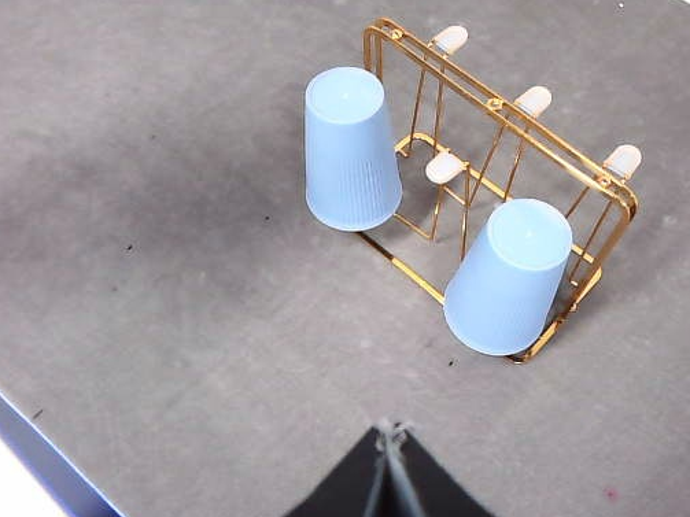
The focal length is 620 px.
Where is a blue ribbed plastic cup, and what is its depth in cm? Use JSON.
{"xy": [500, 292], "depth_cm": 41.6}
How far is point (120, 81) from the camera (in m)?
0.623
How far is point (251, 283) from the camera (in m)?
0.540
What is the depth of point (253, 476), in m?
0.473
